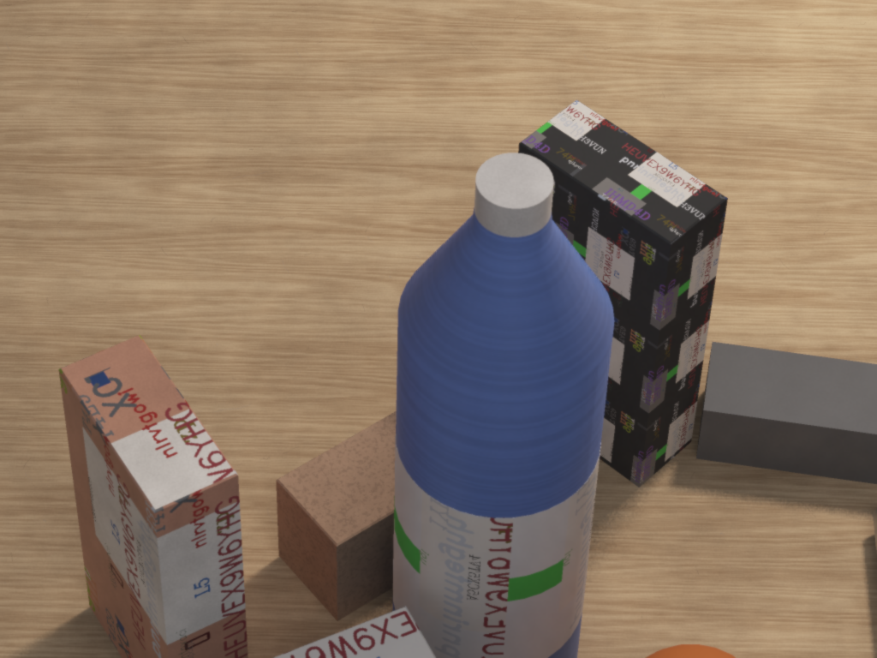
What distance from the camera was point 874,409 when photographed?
1304 mm

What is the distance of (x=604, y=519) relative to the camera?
130.4 cm

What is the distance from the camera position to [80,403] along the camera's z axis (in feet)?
3.68

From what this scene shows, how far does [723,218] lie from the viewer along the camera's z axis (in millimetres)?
1212

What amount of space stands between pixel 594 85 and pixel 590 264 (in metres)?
0.29

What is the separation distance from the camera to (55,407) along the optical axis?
1.34 meters

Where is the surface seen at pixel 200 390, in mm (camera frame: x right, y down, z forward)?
(-121, 31, 1352)

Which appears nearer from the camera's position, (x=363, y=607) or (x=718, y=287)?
(x=363, y=607)

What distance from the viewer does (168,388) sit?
3.690 feet

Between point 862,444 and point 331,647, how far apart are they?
308 mm

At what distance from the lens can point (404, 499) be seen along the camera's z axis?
1.14 meters

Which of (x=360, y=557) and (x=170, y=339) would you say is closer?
(x=360, y=557)

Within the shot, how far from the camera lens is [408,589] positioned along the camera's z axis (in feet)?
3.88

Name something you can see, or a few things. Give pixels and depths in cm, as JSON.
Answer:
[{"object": "box", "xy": [643, 274], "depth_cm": 121.2}]

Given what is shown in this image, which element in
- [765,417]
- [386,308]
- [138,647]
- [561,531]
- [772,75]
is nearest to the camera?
[561,531]

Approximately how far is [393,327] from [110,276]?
15.3cm

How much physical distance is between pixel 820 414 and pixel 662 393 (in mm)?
85

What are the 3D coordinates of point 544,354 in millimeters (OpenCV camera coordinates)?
(42, 10, 1047)
